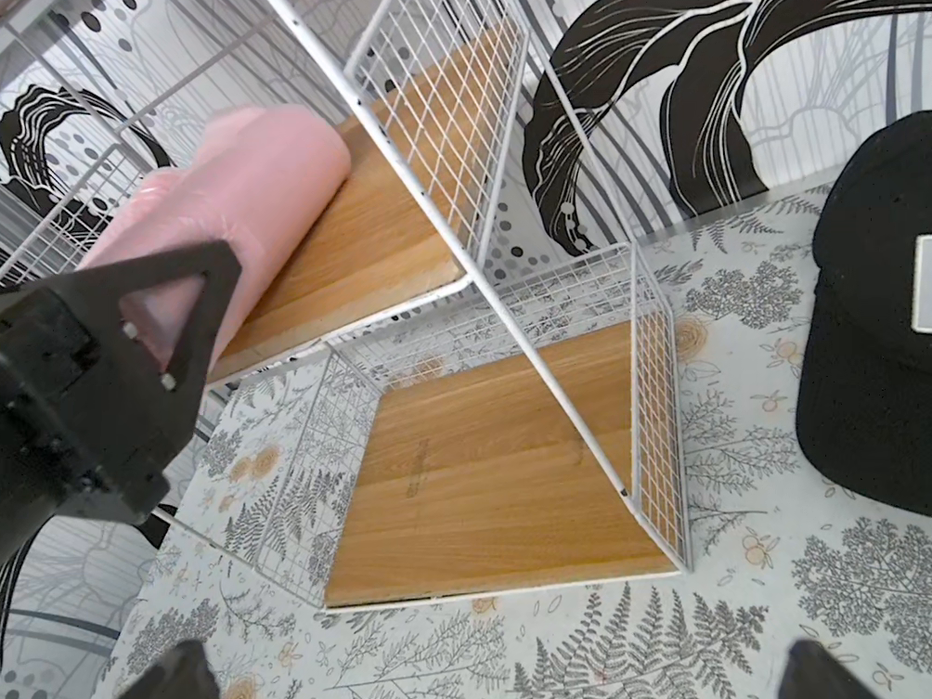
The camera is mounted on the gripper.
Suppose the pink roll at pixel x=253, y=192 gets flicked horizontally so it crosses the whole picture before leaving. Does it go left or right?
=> right
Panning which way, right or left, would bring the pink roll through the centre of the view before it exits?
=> left
